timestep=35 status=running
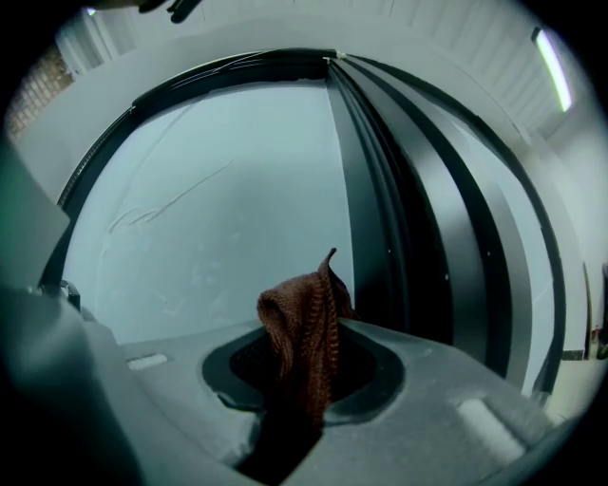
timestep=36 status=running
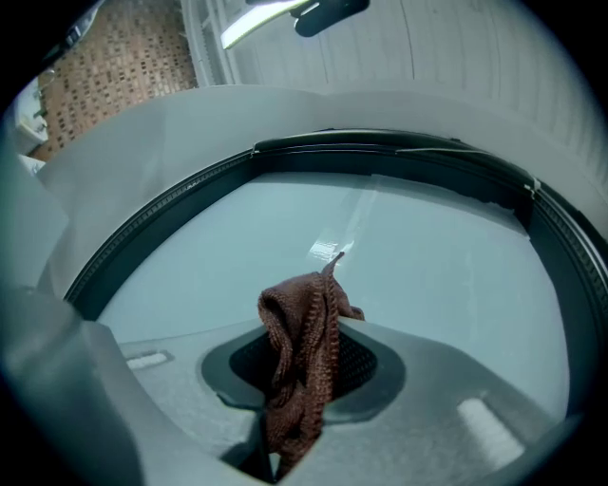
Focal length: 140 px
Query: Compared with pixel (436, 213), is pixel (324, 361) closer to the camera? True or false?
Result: true
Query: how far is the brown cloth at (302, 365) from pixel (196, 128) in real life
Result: approx. 24.2 inches
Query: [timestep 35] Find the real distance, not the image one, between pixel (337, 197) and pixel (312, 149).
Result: approx. 3.6 inches
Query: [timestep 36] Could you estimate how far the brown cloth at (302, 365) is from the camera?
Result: approx. 2.7 inches
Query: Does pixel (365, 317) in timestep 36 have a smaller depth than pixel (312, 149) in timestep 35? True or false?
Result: true
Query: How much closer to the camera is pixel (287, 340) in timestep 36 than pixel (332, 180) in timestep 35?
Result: 3.7 inches
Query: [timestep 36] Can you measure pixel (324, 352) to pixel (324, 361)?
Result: approx. 0.2 inches
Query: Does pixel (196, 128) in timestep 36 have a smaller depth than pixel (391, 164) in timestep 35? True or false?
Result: false
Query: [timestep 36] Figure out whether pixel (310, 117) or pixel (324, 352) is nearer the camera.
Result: pixel (324, 352)
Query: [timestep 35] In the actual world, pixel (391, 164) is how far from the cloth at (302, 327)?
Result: approx. 4.8 inches
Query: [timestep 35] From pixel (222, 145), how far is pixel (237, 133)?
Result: approx. 1.5 inches
